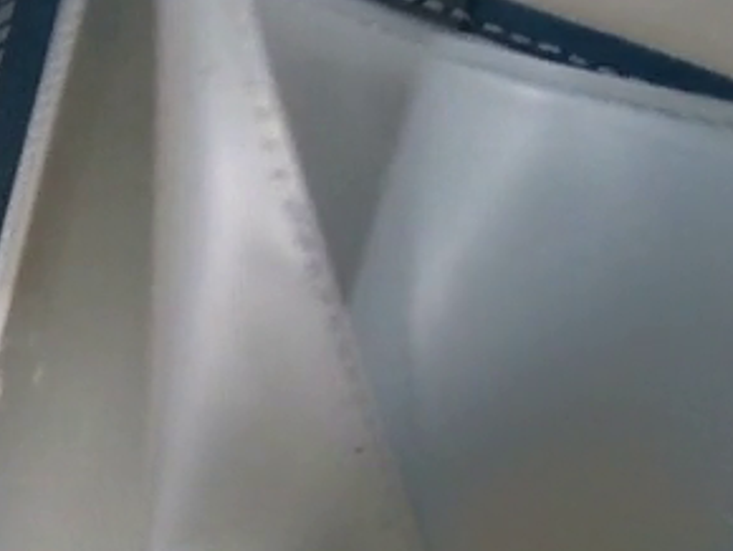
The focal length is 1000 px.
From the lens, the holder at (x=673, y=395) is about 4 inches away.
The spot at pixel (x=506, y=221) sits 4 inches from the camera.
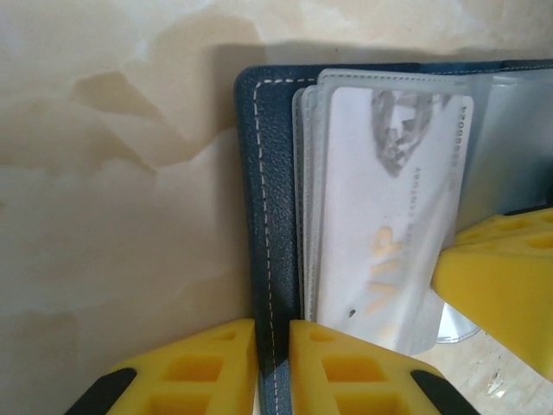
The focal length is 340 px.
From the lens, the spot at pixel (x=511, y=386) is about 8 inches away.
The card holder at (x=260, y=173) sits 3 inches from the camera.
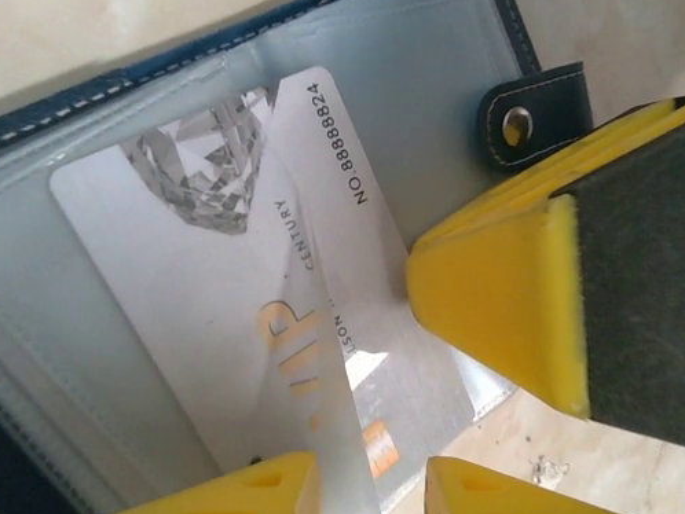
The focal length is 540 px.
From the lens, the credit card at (x=213, y=293) is about 4 inches away.
The spot at pixel (x=212, y=488) sits 3 inches from the camera.
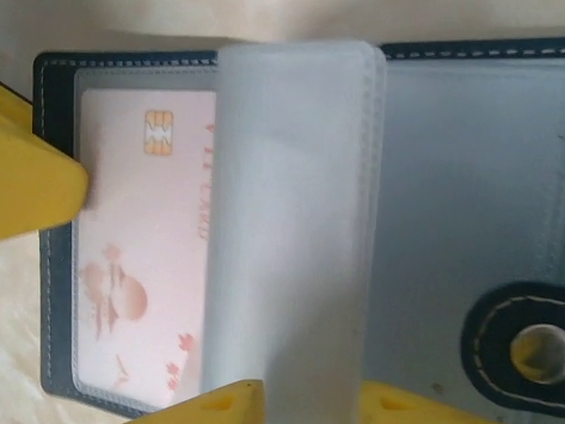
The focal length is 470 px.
From the lens, the spot at pixel (x=266, y=145) is about 4 inches away.
The spot at pixel (x=116, y=84) sits 5 inches from the camera.
